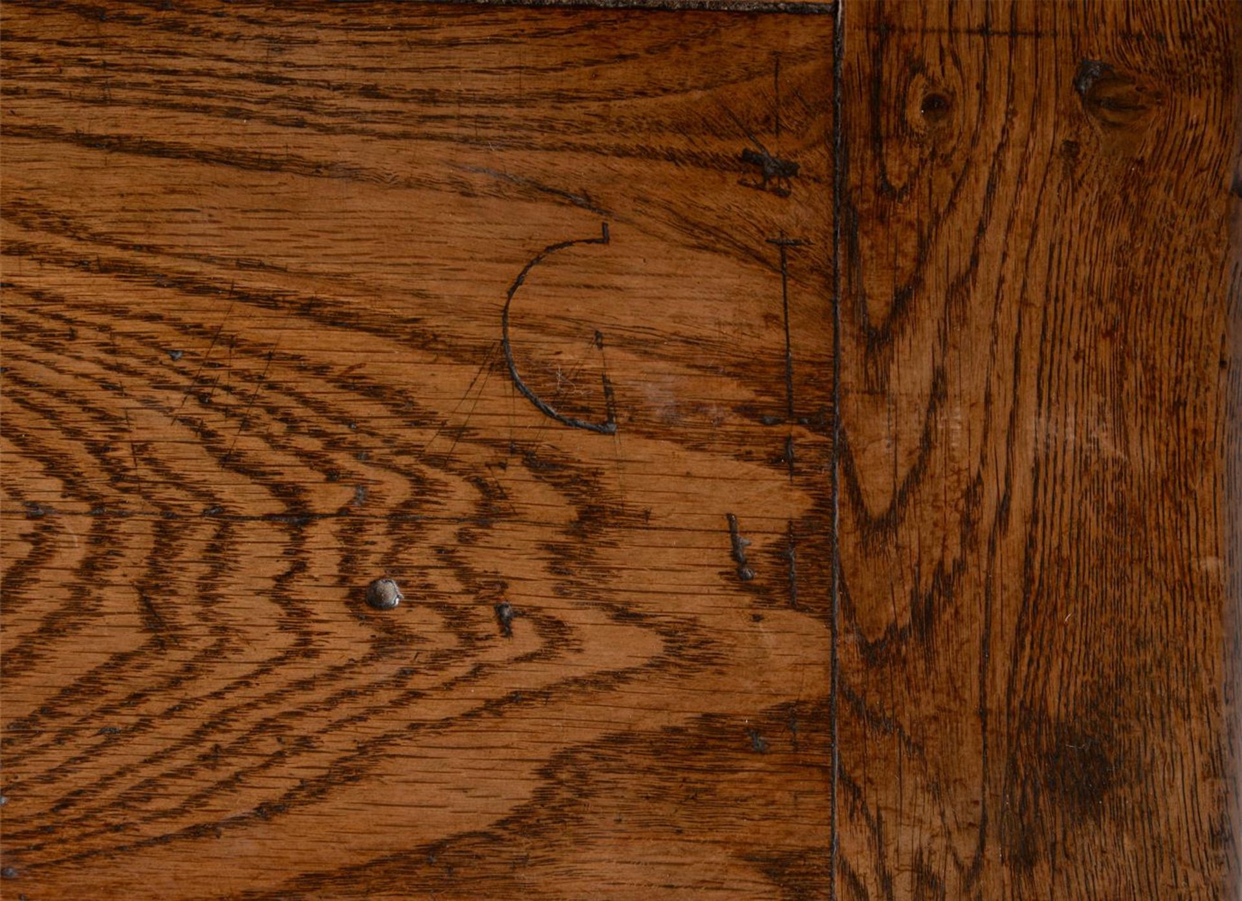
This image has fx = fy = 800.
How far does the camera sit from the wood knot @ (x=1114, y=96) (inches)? 6.6in
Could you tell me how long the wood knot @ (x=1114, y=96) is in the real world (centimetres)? 1.8cm
